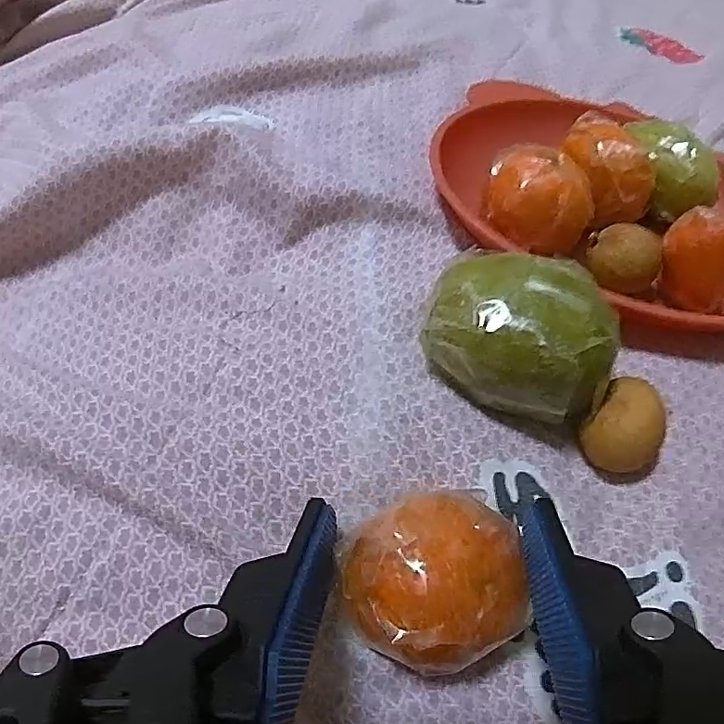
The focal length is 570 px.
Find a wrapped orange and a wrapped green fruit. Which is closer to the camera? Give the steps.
Wrapped orange: pixel (434, 584), depth ≈ 10.5 cm
Wrapped green fruit: pixel (519, 336), depth ≈ 13.8 cm
Comparison: 10.5 < 13.8
Answer: wrapped orange
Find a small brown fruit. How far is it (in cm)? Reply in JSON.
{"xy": [622, 424], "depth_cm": 14.7}
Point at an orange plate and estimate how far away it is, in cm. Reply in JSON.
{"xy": [459, 178], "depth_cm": 20.3}
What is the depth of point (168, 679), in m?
0.063
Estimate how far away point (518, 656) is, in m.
0.122
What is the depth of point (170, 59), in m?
0.219
